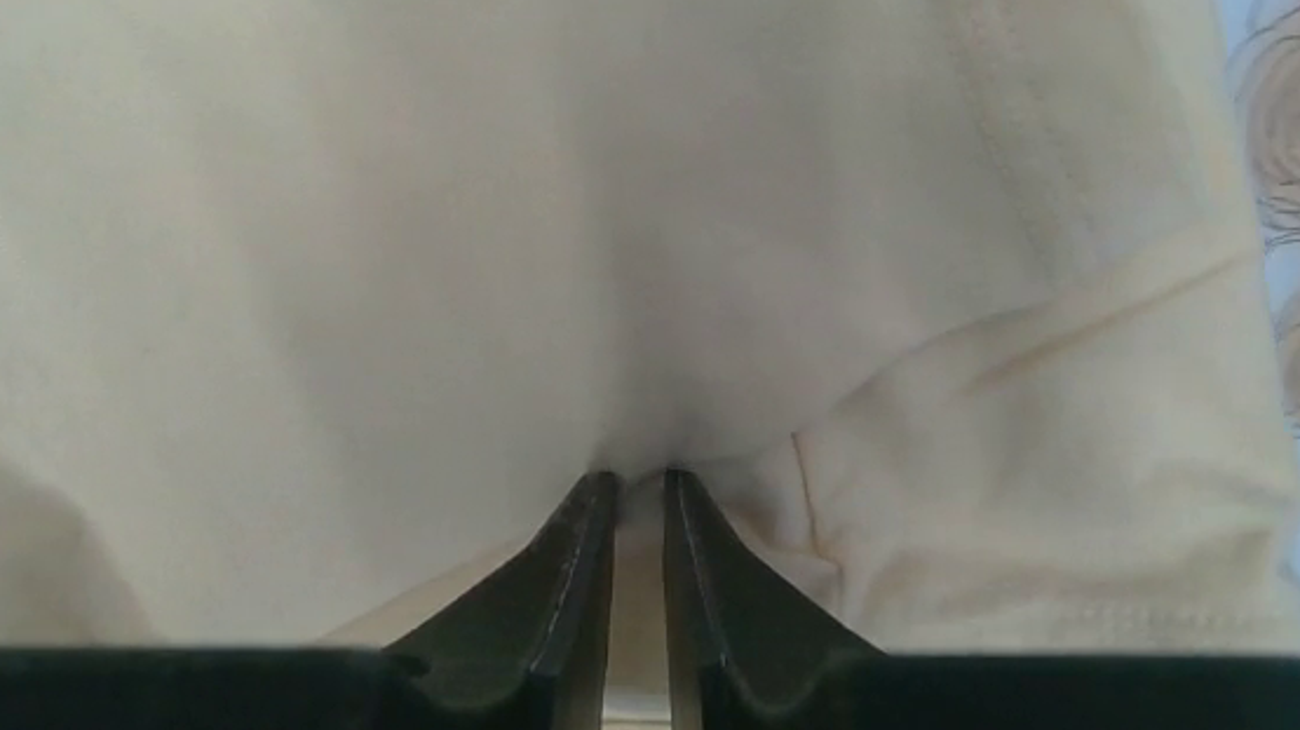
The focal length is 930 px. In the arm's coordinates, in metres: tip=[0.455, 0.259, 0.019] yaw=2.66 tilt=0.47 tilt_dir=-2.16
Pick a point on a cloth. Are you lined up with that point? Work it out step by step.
Cloth: pixel (393, 163)
Where the gripper would land: (637, 485)
Error right in the picture ~ -0.034 m
Error up in the picture ~ 0.052 m
Picture right, in the arm's axes = (cos(yaw), sin(yaw)) = (cos(2.66), sin(2.66)) = (-0.886, 0.463)
Picture up, in the arm's axes = (-sin(yaw), cos(yaw)) = (-0.463, -0.886)
Move = error right * picture right + error up * picture up = -0.034 * (-0.886, 0.463) + 0.052 * (-0.463, -0.886) = (0.006, -0.062) m
Goal = tip + move = (0.455, 0.259) + (0.006, -0.062) = (0.461, 0.197) m
Distance to move = sqrt(0.006**2 + (-0.062)**2) = 0.062 m
Lined up (within 0.02 m)? 0.062 >= 0.02, so no
